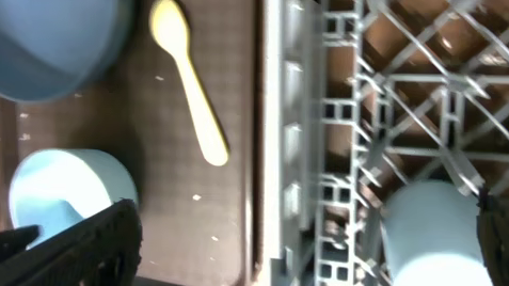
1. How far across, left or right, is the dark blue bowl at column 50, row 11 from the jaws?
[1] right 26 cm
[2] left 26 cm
2
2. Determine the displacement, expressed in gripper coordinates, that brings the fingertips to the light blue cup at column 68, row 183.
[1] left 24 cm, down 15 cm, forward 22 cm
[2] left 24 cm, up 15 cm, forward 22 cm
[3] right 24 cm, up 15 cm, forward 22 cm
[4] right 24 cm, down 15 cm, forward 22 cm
1
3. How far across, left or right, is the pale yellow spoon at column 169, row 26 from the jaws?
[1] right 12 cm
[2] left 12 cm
2
